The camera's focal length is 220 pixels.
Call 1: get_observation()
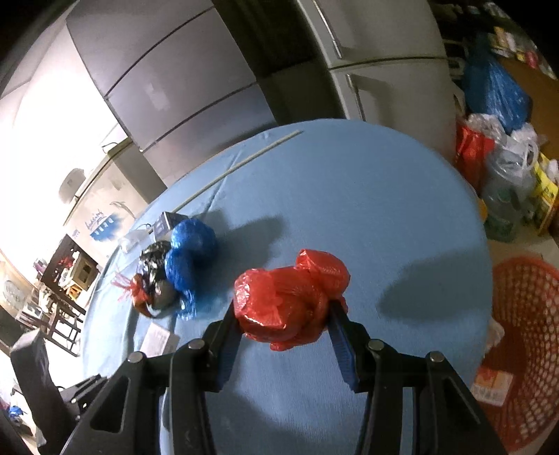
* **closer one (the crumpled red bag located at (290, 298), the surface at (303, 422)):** The crumpled red bag located at (290, 298).
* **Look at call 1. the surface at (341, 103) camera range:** 623mm.
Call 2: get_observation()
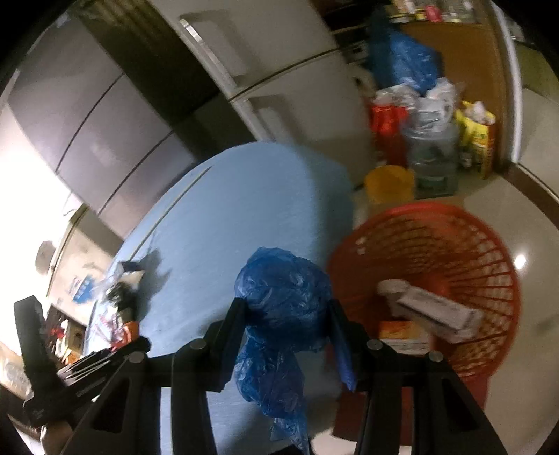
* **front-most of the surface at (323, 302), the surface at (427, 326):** The surface at (323, 302).
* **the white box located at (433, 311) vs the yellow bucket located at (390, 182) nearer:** The white box.
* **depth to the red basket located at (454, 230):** 219mm.
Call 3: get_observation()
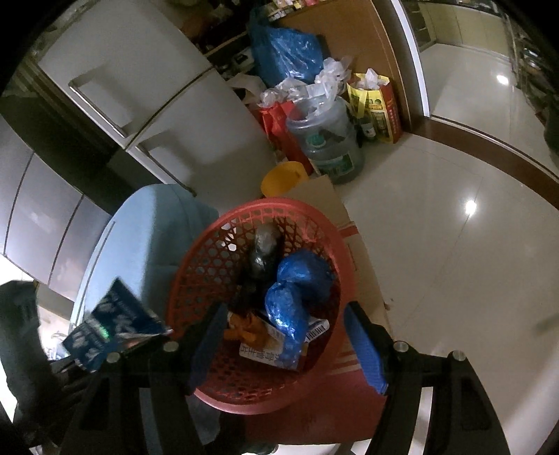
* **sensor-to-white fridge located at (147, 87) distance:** 533mm.
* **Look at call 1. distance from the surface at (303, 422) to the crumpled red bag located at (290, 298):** 108mm.
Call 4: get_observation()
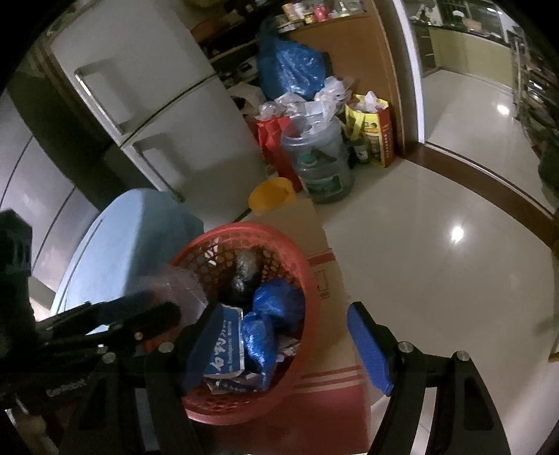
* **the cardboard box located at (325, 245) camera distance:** 364mm.
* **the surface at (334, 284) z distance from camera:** 315mm.
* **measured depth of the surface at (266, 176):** 1085mm.
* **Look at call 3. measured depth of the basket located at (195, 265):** 290mm.
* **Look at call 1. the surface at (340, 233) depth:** 226mm.
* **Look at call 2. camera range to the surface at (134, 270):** 393mm.
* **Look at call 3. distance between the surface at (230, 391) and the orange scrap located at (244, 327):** 83mm.
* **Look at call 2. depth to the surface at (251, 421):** 139mm.
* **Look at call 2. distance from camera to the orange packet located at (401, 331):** 237mm.
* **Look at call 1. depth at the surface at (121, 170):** 799mm.
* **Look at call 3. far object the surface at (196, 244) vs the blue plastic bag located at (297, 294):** The surface at (196, 244).
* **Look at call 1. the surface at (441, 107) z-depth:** 538mm.
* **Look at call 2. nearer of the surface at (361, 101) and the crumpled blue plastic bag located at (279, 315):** The crumpled blue plastic bag located at (279, 315).
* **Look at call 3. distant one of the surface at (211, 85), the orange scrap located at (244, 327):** The surface at (211, 85).
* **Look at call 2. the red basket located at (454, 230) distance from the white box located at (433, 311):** 109mm.
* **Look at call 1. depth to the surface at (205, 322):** 218mm.
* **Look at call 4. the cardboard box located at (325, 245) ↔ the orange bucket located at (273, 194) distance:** 581mm.
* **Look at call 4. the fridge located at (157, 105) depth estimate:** 603mm.
